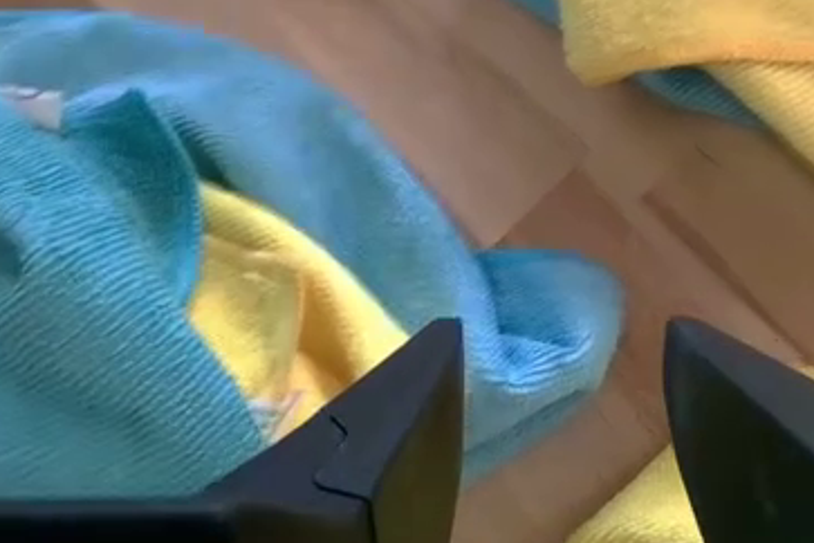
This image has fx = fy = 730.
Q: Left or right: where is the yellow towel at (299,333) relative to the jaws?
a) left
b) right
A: a)
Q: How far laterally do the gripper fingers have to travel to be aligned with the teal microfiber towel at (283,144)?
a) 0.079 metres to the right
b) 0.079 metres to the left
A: b)
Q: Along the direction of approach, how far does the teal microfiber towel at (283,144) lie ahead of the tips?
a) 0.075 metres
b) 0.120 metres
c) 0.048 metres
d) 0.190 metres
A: b)
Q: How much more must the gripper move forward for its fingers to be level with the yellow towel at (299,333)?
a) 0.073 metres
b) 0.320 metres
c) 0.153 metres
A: a)
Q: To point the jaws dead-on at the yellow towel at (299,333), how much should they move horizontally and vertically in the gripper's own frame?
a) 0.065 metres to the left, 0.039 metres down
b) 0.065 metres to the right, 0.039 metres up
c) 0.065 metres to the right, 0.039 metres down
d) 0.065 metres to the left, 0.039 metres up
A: a)
